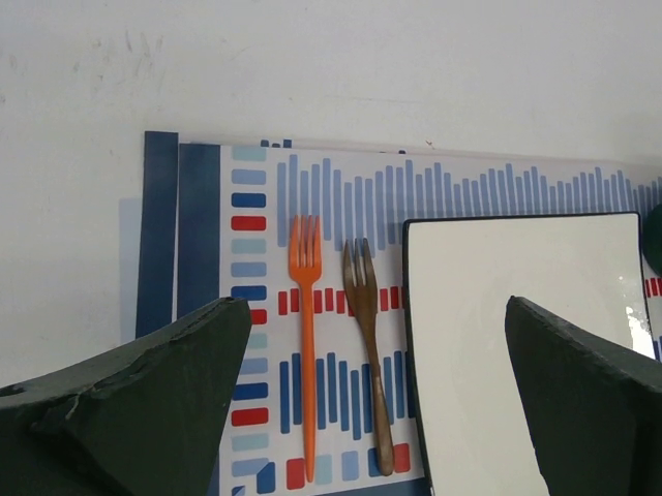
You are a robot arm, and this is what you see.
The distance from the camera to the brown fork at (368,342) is 321 mm.
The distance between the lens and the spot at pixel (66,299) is 299 mm.
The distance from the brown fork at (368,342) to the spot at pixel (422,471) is 101 mm.
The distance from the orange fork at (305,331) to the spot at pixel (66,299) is 152 mm.
